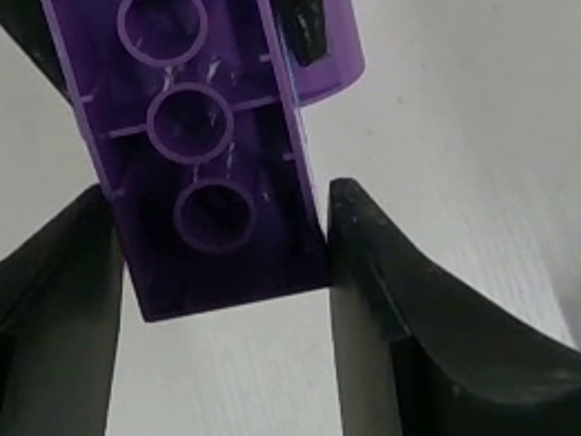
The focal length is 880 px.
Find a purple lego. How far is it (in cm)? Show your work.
Position in the image: (181, 87)
Edge pixels: (88, 142), (295, 80)
Size in the image = sqrt((295 - 88)^2 + (142 - 80)^2) = 216 px
Actual size ≈ 3.3 cm
Depth = focal length * actual size / size in the image = 880 * 3.3 / 216 = 13.4 cm
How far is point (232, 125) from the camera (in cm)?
13.8
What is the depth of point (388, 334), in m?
0.082
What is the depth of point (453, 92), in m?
0.406
